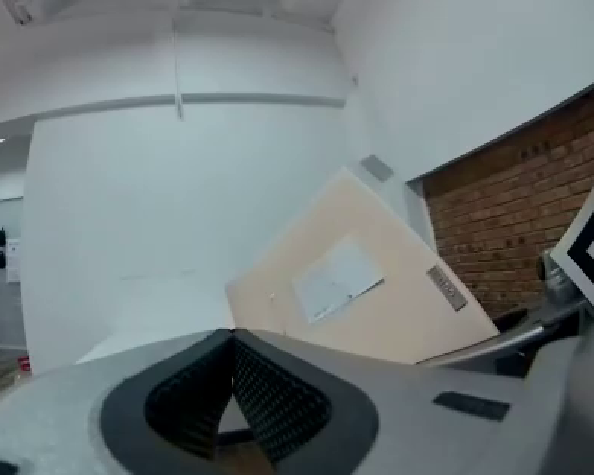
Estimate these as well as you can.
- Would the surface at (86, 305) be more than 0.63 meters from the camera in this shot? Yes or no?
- Yes
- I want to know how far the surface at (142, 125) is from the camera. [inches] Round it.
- 44 inches
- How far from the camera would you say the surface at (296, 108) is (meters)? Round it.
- 1.57 meters
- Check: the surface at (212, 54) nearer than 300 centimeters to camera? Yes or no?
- Yes
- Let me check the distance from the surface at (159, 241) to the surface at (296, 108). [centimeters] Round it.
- 133 centimeters
